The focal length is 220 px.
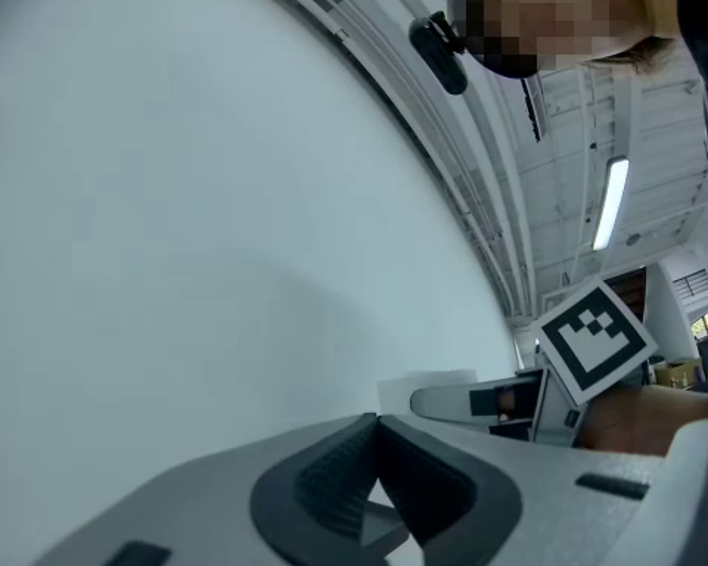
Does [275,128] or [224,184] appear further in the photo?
[275,128]

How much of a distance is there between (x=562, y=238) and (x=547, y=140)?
1.164 meters

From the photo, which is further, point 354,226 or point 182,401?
point 354,226

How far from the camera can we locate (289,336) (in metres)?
0.227

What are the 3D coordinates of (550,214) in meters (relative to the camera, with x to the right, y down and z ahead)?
(1.717, -0.676, 1.538)

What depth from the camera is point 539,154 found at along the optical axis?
3.817ft

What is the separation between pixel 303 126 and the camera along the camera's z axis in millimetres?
356

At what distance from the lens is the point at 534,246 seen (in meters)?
1.909

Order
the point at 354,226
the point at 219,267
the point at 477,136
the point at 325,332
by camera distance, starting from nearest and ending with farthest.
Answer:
the point at 219,267
the point at 325,332
the point at 354,226
the point at 477,136

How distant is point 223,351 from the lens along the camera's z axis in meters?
0.173

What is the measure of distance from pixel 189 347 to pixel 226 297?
55 millimetres

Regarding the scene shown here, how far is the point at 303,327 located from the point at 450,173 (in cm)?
148.2

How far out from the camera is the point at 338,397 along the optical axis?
9.62 inches

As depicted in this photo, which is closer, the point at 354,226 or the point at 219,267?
the point at 219,267

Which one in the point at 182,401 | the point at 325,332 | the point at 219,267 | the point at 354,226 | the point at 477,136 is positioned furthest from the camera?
the point at 477,136

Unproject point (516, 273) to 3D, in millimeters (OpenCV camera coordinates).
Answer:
(1800, -154, 2114)

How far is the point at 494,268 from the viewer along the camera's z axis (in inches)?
83.53

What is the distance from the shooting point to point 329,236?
0.324 meters

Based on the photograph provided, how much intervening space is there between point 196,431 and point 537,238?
103.34 inches

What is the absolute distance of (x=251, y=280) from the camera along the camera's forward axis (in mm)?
215

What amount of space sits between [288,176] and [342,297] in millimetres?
183

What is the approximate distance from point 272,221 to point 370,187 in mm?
288

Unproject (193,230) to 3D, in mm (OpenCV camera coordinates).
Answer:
(-146, -51, 185)
